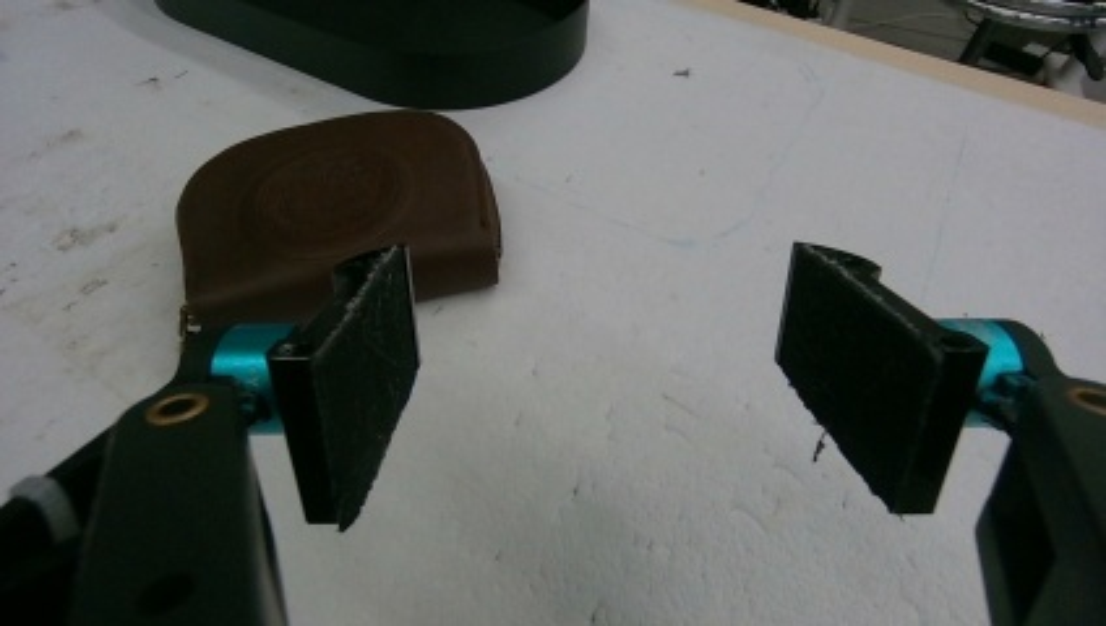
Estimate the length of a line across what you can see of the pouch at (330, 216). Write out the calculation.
Physical size ≈ 10.3 cm
Edge pixels: (180, 240), (492, 191)
Apparent size = sqrt((492 - 180)^2 + (240 - 191)^2) = 316 px
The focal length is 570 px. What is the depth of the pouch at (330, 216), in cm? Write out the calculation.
Distance from the camera = focal length * physical size / apparent size = 570 * 10.3 / 316 = 18.6 cm
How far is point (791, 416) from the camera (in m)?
0.177
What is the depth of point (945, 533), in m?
0.155
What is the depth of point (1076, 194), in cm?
24.7
